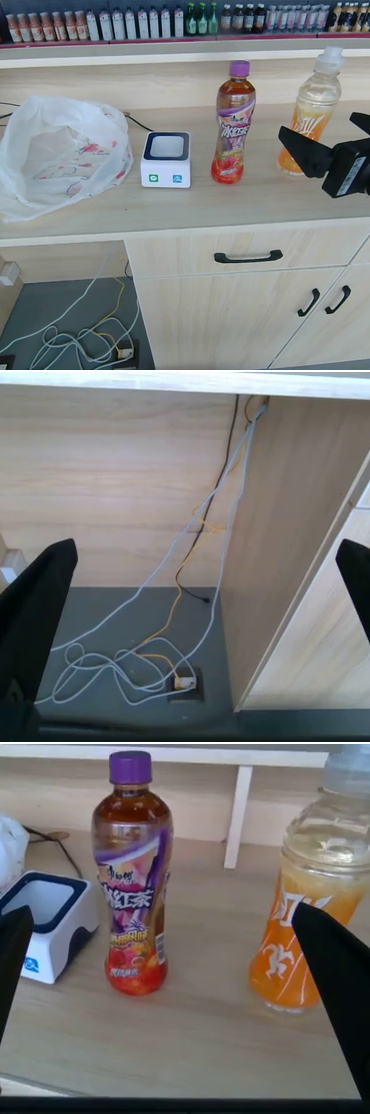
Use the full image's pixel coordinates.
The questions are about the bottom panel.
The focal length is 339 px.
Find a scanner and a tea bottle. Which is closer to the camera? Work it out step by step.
Scanner: at (44, 924), depth ≈ 34.0 cm
Tea bottle: at (135, 878), depth ≈ 25.6 cm
Compare the depths: 25.6 < 34.0
Answer: tea bottle
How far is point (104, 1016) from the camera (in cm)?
33.2
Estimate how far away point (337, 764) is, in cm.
20.7
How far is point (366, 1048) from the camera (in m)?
0.089
